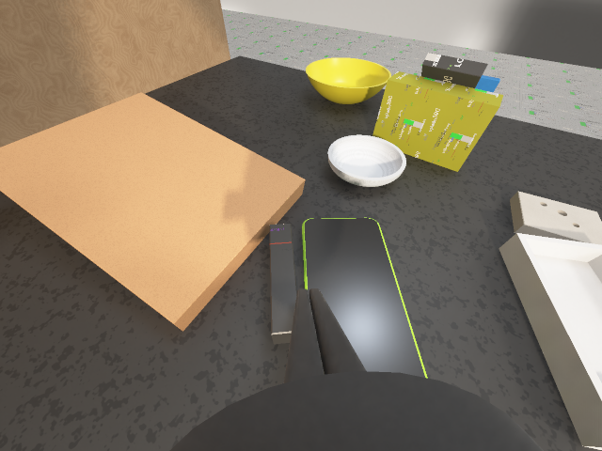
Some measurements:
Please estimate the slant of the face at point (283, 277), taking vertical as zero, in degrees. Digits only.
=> 90
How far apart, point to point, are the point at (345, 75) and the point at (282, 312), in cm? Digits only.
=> 46.8
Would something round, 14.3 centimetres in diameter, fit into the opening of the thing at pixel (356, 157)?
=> No
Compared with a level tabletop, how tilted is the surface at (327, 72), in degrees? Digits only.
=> 51
